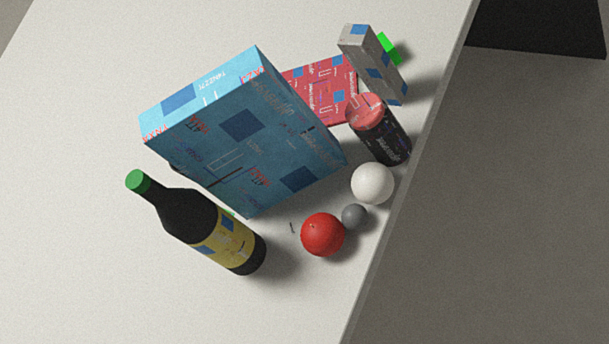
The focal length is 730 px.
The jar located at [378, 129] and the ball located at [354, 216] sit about 0.141 m from each other.
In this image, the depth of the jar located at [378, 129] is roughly 1.061 m.
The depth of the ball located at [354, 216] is 1.105 m.
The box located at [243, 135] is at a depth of 1.062 m.
